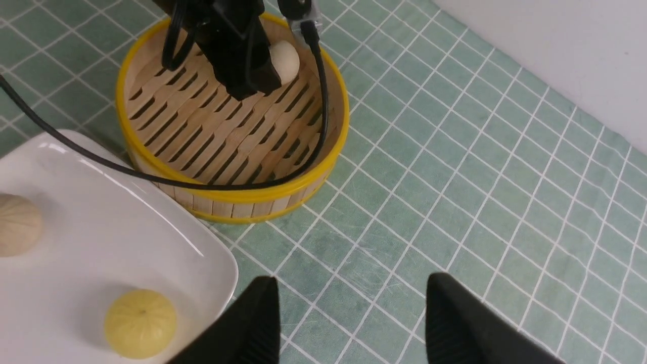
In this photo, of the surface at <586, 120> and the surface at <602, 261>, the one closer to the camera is the surface at <602, 261>.
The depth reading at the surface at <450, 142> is 58.1 cm.
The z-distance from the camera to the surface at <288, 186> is 42.1 cm.
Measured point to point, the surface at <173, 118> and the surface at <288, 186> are 14.7 cm apart.
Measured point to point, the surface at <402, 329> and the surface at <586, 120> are 42.9 cm apart.
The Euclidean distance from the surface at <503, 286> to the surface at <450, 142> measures 18.5 cm.
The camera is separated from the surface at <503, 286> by 51.0 cm.
